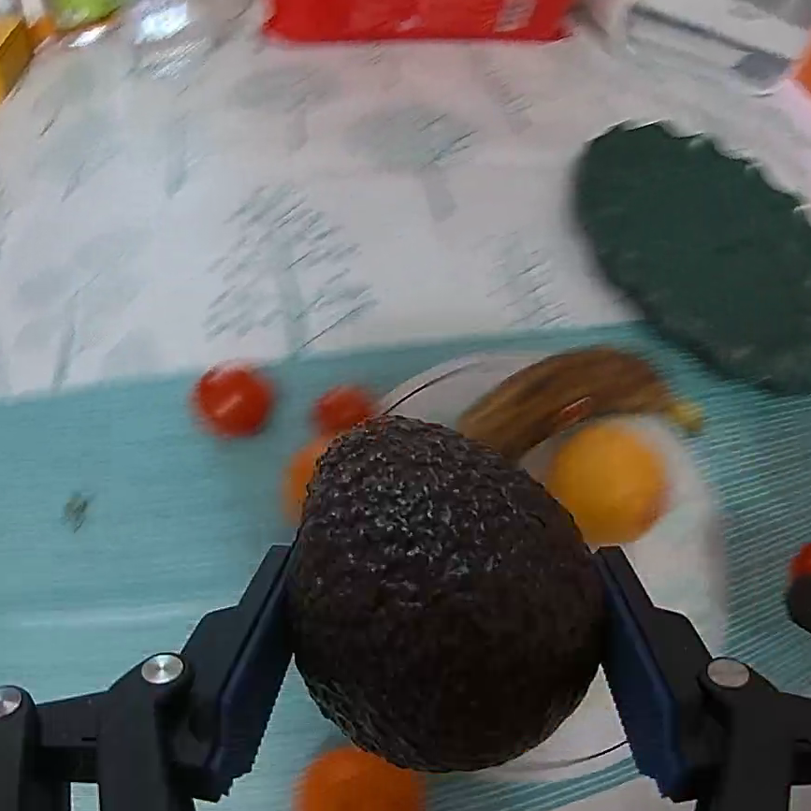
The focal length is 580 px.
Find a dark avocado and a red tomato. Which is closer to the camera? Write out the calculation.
Dark avocado: pixel (448, 608), depth ≈ 8.6 cm
Red tomato: pixel (235, 398), depth ≈ 23.3 cm
Depths: 8.6 < 23.3
Closer: dark avocado
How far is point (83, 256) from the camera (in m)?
0.283
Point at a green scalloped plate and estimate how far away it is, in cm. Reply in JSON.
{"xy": [723, 262], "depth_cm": 35.4}
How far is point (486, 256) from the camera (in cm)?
32.6
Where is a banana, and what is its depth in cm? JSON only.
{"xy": [593, 381], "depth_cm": 25.9}
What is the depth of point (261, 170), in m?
0.332
